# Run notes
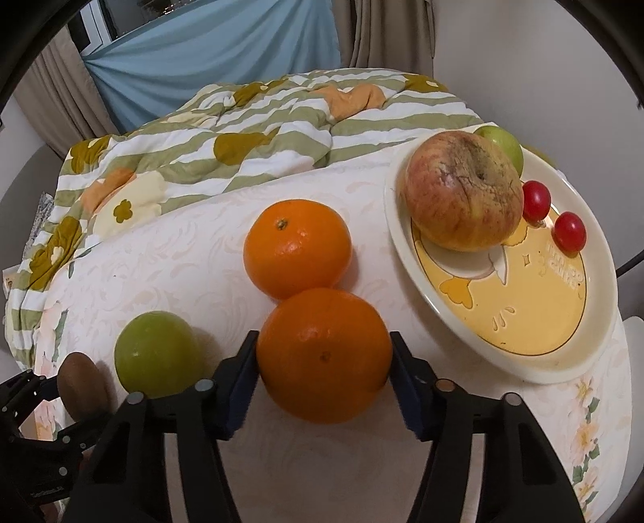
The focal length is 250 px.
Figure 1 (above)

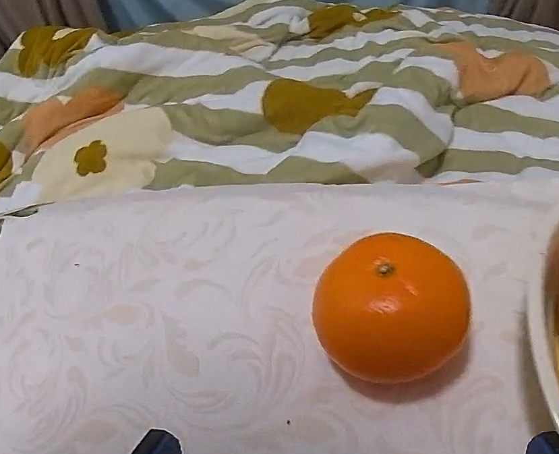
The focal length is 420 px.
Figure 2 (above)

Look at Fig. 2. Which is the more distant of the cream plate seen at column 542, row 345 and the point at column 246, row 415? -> the point at column 246, row 415
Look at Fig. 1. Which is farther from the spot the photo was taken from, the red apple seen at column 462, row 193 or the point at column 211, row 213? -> the point at column 211, row 213
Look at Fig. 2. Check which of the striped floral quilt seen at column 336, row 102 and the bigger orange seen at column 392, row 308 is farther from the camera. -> the striped floral quilt
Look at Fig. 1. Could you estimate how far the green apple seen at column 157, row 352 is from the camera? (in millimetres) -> about 93 millimetres
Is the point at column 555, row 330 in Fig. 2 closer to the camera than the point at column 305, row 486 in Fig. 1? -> no
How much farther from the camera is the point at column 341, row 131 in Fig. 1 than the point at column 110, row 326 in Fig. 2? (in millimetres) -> 356 millimetres
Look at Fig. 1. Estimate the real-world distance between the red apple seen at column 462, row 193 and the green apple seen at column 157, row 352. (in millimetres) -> about 158 millimetres
